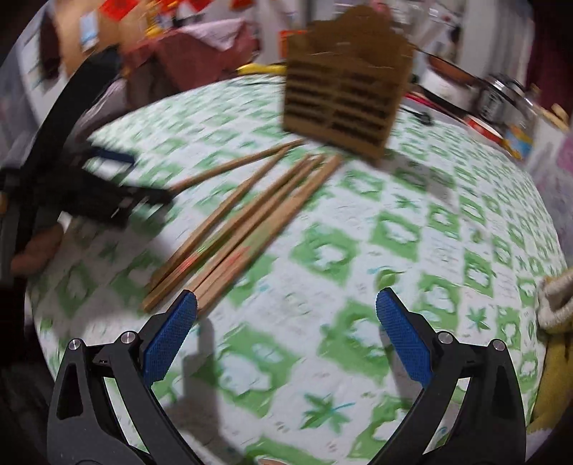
Input: From the holder @ [343, 96], how far is the chopsticks @ [247, 222]?
Options: 28.9 in | 14.0 in | 6.8 in
Output: 6.8 in
Input: Distance of the holder @ [343, 96] from the lens?
Options: 31.3 in | 61.6 in | 15.9 in | 8.1 in
Output: 8.1 in
Input: What is the distance between the camera and the chopsticks @ [247, 222]?
Options: 4.3 in | 2.8 in | 6.5 in
Output: 6.5 in
Input: By how much does the camera's distance to the spot at [447, 110] exceed its distance to the spot at [260, 373]?
Options: 29.0 in | 18.5 in | 45.5 in | 71.3 in
Output: 18.5 in
